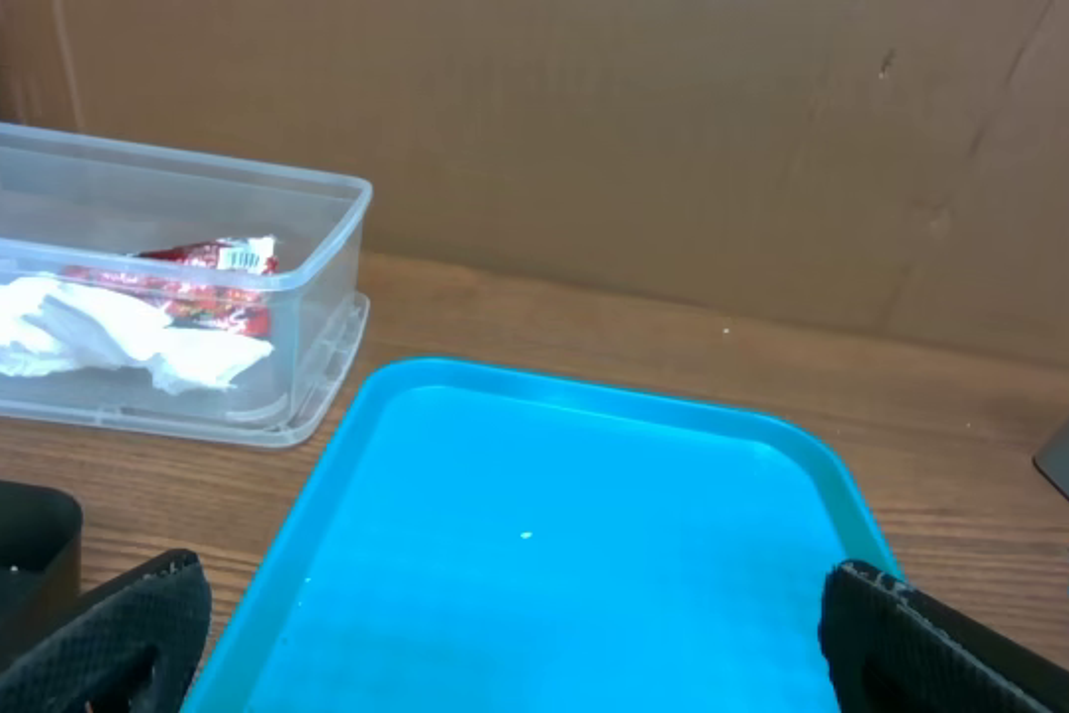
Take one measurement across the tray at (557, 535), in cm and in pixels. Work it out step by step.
Actual size ≈ 31.1 cm
Edge pixels: (278, 534), (881, 534)
Size in the image = 881 - 278 = 603 px
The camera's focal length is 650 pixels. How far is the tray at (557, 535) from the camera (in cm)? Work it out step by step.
Depth = focal length * actual size / size in the image = 650 * 31.1 / 603 = 33.5 cm
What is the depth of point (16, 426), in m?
0.341
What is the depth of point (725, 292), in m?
0.606
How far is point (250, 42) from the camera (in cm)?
52.7
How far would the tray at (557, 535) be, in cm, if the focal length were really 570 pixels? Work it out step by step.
Depth = focal length * actual size / size in the image = 570 * 31.1 / 603 = 29.4 cm
